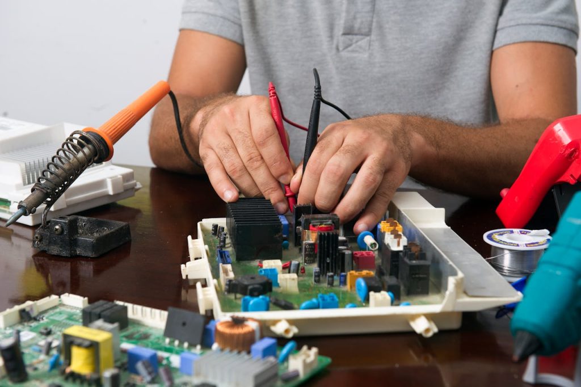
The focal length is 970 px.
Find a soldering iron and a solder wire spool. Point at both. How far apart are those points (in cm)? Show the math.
Soldering iron: pixel (86, 152), depth ≈ 97.4 cm
Solder wire spool: pixel (516, 250), depth ≈ 88.8 cm
Offset across the image ≈ 42.1 cm
Depth offset = 97.4 − 88.8 = 8.6 cm
Distance = √(offset across the image² + depth offset²) = √(42.1² + 8.6²) = 43.0 cm
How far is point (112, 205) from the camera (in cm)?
114.8
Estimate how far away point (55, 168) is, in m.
0.966
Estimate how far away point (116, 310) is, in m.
0.763
